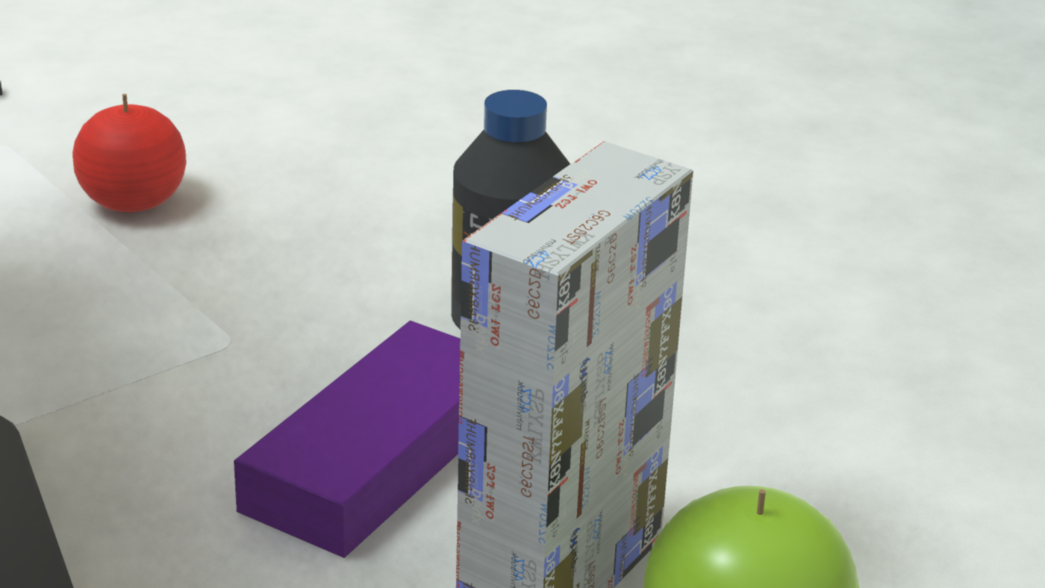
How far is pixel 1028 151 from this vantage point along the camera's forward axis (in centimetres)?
117.6

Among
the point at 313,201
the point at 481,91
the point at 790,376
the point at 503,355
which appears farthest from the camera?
the point at 481,91

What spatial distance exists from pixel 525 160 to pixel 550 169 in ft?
0.045

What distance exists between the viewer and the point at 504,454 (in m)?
0.742

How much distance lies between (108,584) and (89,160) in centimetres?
30.6

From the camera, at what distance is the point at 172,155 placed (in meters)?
1.058

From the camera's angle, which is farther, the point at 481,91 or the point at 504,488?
the point at 481,91

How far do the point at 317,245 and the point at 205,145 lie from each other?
134mm

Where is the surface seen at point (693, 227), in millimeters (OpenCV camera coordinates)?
(93, -37, 1086)

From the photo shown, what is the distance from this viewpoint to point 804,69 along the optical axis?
126.5 centimetres

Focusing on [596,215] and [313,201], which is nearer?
[596,215]

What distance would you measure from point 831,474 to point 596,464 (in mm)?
171

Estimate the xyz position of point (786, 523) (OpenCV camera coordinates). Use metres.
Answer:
(0.099, 0.086, 0.744)

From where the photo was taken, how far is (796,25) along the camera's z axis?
1322 mm

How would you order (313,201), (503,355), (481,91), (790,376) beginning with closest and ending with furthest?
(503,355) < (790,376) < (313,201) < (481,91)

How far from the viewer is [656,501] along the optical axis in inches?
32.80

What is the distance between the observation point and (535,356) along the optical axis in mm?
711

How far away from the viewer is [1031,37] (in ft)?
4.324

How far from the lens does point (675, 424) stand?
0.926 m

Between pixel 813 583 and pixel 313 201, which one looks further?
pixel 313 201

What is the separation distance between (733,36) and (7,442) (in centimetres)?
60.9

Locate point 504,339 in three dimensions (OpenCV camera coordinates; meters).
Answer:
(-0.007, 0.016, 0.716)

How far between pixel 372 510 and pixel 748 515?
17.8 cm
